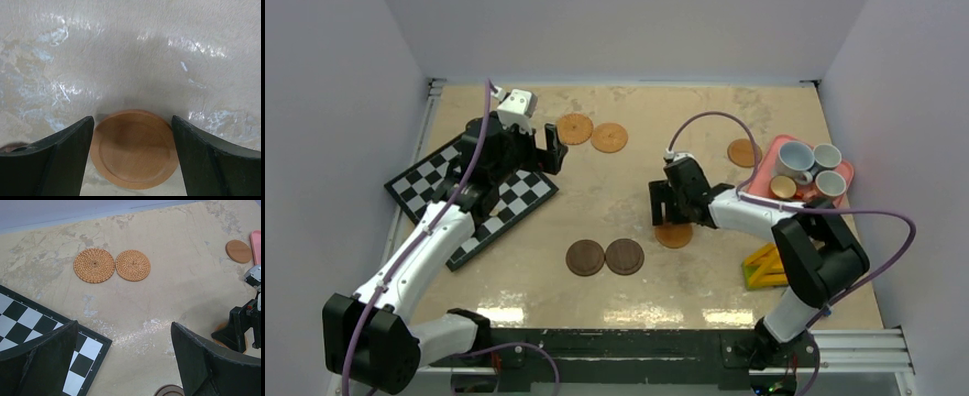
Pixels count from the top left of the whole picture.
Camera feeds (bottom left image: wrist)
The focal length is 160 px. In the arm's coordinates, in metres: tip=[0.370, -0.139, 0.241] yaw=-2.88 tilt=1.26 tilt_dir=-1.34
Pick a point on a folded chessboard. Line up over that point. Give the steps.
Folded chessboard: at (24, 322)
Going straight down, the gripper lands at: (116, 351)
Offset right in the picture ≈ -0.192 m
Offset up in the picture ≈ 0.049 m
Picture right, in the arm's axes = (cos(yaw), sin(yaw)) = (cos(-2.88), sin(-2.88)) = (-0.966, -0.259)
Picture up, in the arm's axes = (-sin(yaw), cos(yaw)) = (0.259, -0.966)
Move = offset right × picture right + offset up × picture up = -0.192 × (-0.966, -0.259) + 0.049 × (0.259, -0.966) = (0.198, 0.002) m
New position = tip + move = (0.370, -0.139) + (0.198, 0.002) = (0.568, -0.137) m
Distance to move = √(0.198² + 0.002²) = 0.198 m
Lined up before the move (within 0.02 m)? 0.198 ≥ 0.02, so no
